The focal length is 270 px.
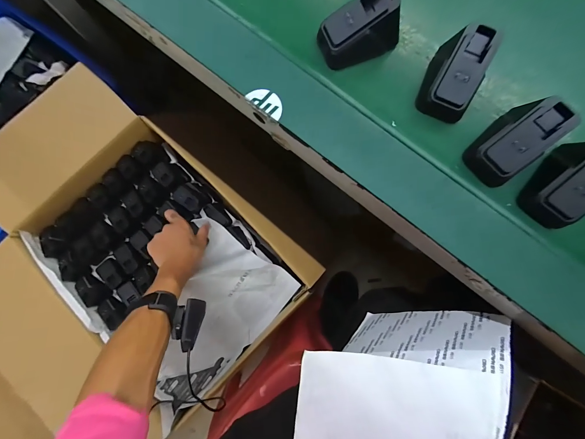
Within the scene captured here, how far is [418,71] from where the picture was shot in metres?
0.256

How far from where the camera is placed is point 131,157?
0.604 m

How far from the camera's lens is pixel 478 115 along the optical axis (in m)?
0.248

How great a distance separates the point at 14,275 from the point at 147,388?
18.05 inches

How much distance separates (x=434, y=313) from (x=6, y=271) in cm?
75.5

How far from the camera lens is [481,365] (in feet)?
0.783

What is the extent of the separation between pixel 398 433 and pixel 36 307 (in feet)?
2.183

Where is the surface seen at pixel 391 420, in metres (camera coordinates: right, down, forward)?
(0.088, 0.179, 0.242)

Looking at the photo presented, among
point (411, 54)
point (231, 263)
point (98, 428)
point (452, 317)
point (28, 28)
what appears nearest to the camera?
point (98, 428)

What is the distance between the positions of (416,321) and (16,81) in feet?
3.614

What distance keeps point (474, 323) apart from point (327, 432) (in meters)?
0.177

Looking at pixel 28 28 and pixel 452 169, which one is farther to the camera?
pixel 28 28

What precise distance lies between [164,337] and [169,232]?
207 millimetres

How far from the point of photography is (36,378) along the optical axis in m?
0.510

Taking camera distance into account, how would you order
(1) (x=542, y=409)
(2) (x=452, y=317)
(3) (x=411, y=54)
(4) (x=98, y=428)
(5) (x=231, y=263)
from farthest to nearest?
1. (1) (x=542, y=409)
2. (5) (x=231, y=263)
3. (2) (x=452, y=317)
4. (3) (x=411, y=54)
5. (4) (x=98, y=428)

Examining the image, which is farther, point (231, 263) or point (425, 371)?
point (231, 263)

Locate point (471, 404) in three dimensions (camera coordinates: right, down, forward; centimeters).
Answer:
(15.2, 15.7, 23.1)

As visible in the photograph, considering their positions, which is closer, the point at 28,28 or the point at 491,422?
the point at 491,422

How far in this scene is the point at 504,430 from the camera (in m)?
0.222

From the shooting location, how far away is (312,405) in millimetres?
249

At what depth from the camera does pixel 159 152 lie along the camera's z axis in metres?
0.615

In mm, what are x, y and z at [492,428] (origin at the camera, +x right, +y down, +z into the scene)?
(166, 173, 226)

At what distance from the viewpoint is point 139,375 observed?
0.969 feet
